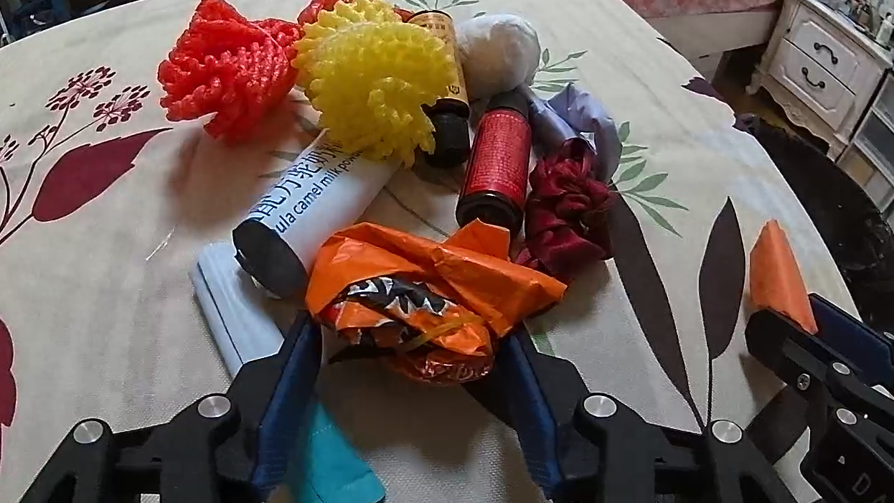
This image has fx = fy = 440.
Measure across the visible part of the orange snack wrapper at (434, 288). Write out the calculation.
Real size ≈ 5.1 cm
Edges: (339, 231), (506, 332)
Apparent size = √((506 - 339)² + (332 - 231)²) = 195 px
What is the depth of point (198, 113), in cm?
15.0
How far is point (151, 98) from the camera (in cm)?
22.2
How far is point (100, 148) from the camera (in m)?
0.194
